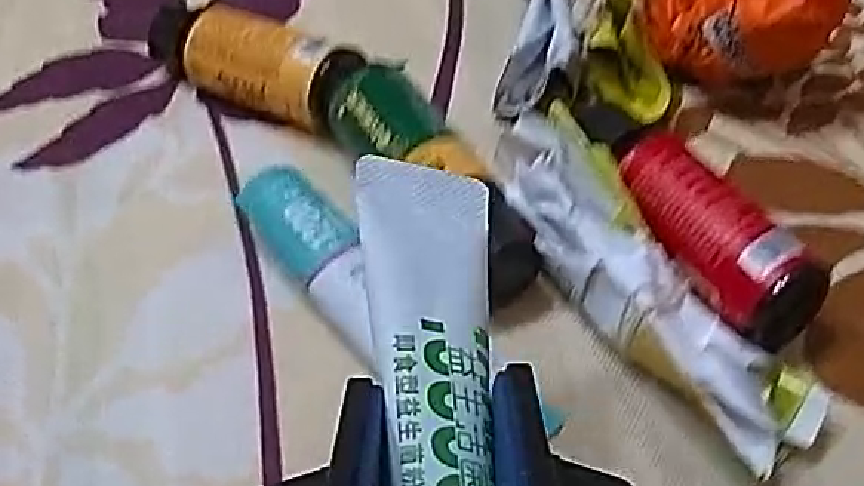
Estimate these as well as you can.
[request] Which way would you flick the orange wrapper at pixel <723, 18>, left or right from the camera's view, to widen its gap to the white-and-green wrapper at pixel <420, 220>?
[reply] Right.
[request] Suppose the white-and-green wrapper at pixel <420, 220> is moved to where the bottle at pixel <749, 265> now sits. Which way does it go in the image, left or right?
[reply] Right.
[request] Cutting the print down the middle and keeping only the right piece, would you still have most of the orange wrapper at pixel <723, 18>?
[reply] Yes.
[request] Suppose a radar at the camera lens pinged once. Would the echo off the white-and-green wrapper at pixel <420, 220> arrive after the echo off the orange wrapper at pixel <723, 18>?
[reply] No.
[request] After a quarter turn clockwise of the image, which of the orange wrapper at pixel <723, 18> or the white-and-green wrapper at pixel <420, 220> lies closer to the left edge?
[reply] The white-and-green wrapper.
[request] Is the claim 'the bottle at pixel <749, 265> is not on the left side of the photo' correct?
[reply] Yes.
